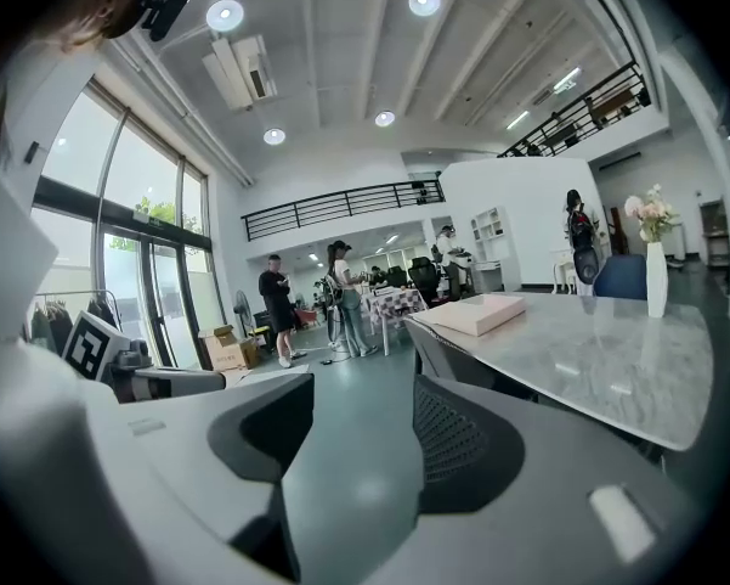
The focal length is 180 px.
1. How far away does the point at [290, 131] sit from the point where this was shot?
4.33 metres
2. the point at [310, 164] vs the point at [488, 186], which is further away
The point at [310, 164]
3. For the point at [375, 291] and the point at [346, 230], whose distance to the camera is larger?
The point at [346, 230]
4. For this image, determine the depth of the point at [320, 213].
4.87 metres
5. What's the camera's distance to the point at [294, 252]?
5.27 metres
